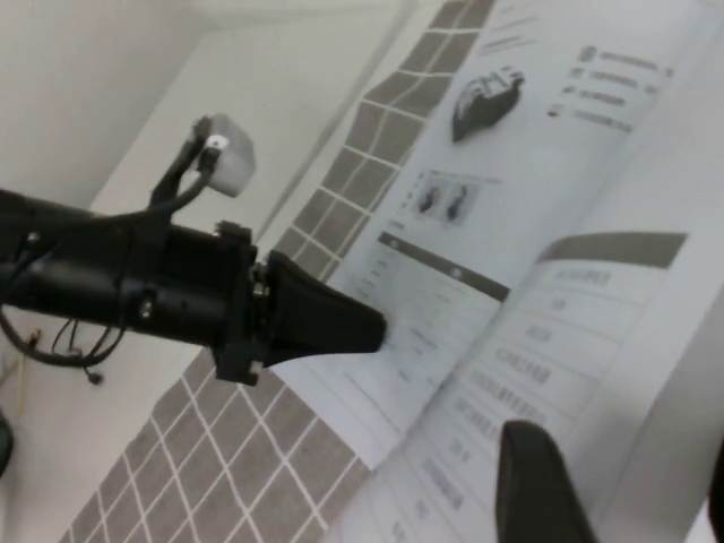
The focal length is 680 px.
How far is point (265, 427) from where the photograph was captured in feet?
1.42

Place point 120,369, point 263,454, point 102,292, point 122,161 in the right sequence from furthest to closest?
1. point 122,161
2. point 120,369
3. point 263,454
4. point 102,292

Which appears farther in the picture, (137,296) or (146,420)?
(146,420)

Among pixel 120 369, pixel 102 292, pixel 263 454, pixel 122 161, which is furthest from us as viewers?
pixel 122 161

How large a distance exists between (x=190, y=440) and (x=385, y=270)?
20.6cm

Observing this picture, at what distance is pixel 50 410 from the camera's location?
77.3cm

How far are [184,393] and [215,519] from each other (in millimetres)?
133

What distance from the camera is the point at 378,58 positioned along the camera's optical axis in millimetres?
532

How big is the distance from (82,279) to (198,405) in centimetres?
22.8

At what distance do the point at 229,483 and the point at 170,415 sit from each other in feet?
0.41

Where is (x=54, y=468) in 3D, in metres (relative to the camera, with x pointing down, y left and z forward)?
(0.181, 0.302, 0.684)

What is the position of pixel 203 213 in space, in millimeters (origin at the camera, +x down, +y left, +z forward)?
(-72, 154, 675)

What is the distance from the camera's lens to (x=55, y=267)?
30.0 centimetres

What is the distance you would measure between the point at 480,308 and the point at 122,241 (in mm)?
169

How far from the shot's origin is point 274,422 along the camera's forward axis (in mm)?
426

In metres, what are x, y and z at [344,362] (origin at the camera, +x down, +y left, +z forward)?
(0.044, 0.009, 0.395)

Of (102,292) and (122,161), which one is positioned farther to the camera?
(122,161)

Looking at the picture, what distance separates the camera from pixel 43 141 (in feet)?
3.23

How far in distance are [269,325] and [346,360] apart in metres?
0.08

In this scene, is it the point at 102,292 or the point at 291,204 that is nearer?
the point at 102,292

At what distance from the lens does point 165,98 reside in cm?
98.7

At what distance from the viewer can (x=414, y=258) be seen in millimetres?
388

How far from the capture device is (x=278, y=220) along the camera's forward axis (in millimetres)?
544
